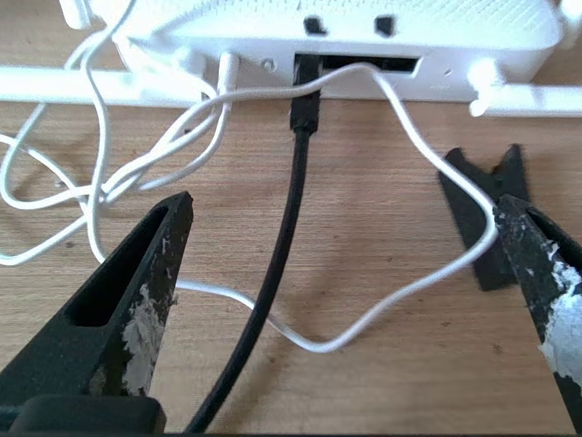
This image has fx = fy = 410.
Say how far the spot at 423,77 is from the black clip at 482,181. Roughly is fine.
0.06 m
Tell me how far into the scene the black clip at 482,181 sits, measured from the camera. Roughly is fine.
0.18 m
Determine whether the spot at 249,170 is located at a distance greater than 0.3 m from the camera. Write 1 for yes and 0 for no.
0
Can you estimate how far the spot at 125,148 is from the spot at 82,321? Roughly is fine.
0.14 m
If you stretched a string from the spot at 249,170 straight to the spot at 541,276, how long would it be? Roughly is fine.
0.14 m
What's the z-distance of the spot at 102,200 from the camera? Roughly is fine.
0.17 m
Which of the spot at 423,77 and the spot at 358,426 is at the greater distance from the camera?
the spot at 423,77
